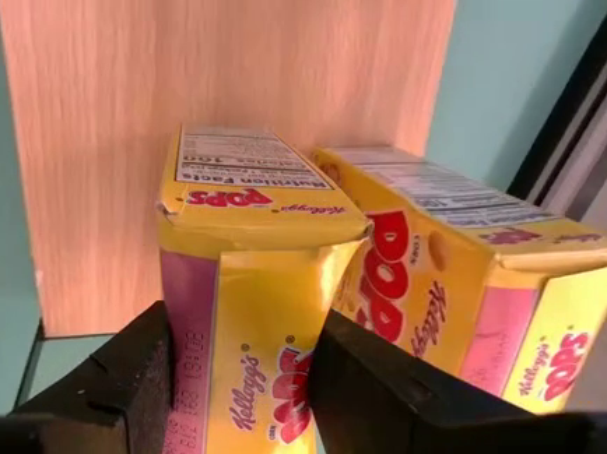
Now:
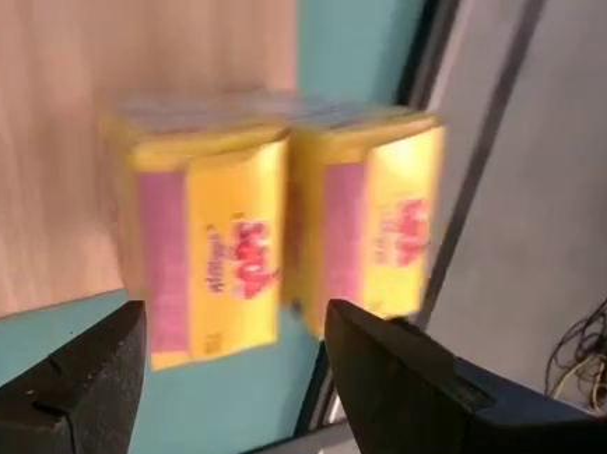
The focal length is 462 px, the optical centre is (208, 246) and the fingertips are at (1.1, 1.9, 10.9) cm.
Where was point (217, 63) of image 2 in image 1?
[346, 114]
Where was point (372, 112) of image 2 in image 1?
[540, 219]
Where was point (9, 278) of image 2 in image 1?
[96, 298]
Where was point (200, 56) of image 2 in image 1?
[330, 104]
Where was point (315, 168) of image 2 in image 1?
[473, 284]
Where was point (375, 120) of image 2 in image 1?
[552, 238]
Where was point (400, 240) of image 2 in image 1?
[550, 374]
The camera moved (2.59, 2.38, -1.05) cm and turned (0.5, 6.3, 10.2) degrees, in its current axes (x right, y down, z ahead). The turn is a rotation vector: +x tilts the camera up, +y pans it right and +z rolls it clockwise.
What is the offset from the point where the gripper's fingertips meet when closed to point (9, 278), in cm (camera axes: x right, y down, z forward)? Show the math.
Same point in image 1: (96, 298)
Lens distortion: small
With the camera's turn undone = (96, 298) rotated by (-0.5, -6.3, -10.2) degrees = (53, 328)
Disparity in y = 328 - 278 = 50 px
Pixels from centre = 328 - 246 = 82 px
Depth = (focal length * move down - pixels from centre * move ahead) / disparity = (462 * 2.38 - 82 * (-1.05)) / 50 = (1099.56 - (-86.1)) / 50 = 1185.66 / 50 = 23.7 cm
Right of the camera = (x - centre x) * depth / focal length = (9 - 208) * 23.7 / 462 = -10.2 cm
Down from the camera = (y - centre y) * depth / focal length = (278 - 246) * 23.7 / 462 = 1.6 cm
Offset = (right, down, depth) - fingertips = (-10.2, 1.6, 23.7) - (1.1, 1.9, 10.9) = (-11.3, -0.3, 12.8) cm
Between the fingers? no
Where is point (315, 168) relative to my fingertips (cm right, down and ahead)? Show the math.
Same point in image 1: (473, 284)
Lens distortion: small
With the camera's turn undone = (473, 284) rotated by (-0.5, -6.3, -10.2) degrees = (412, 245)
Disparity in x = 412 - 315 = 97 px
Pixels from centre = 412 - 208 = 204 px
Depth = (focal length * move right - pixels from centre * move ahead) / disparity = (462 * 2.59 - 204 * (-1.05)) / 97 = (1196.58 - (-214.2)) / 97 = 1410.78 / 97 = 14.5 cm
Right of the camera = (x - centre x) * depth / focal length = (315 - 208) * 14.5 / 462 = 3.4 cm
Down from the camera = (y - centre y) * depth / focal length = (168 - 246) * 14.5 / 462 = -2.4 cm
Offset = (right, down, depth) - fingertips = (3.4, -2.4, 14.5) - (1.1, 1.9, 10.9) = (2.3, -4.3, 3.6) cm
Between the fingers? no
